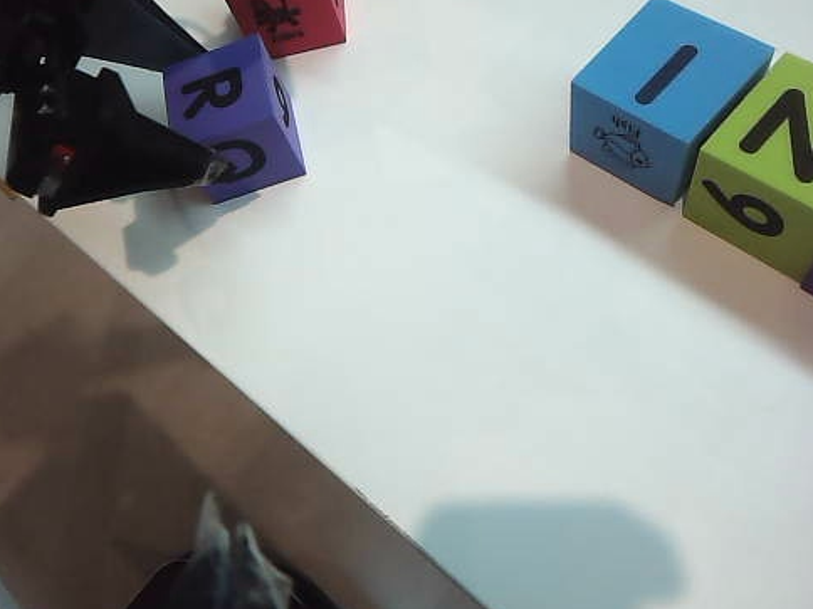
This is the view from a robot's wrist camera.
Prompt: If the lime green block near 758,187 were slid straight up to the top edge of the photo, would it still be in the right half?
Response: yes

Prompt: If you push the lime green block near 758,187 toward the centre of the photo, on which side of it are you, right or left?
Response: right

